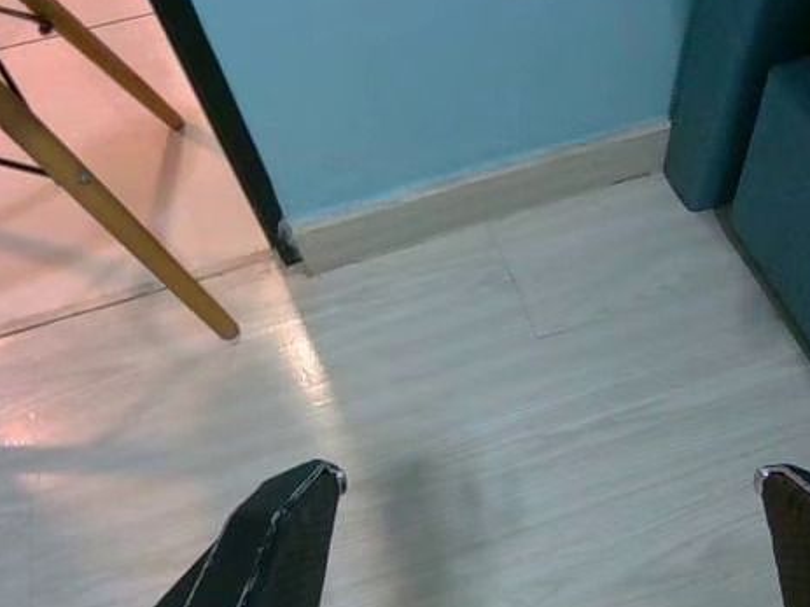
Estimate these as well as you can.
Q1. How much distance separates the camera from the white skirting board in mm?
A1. The distance between the camera and the white skirting board comes out to 780 mm.

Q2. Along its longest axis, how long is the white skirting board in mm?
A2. A ruler laid along the white skirting board would read about 420 mm.

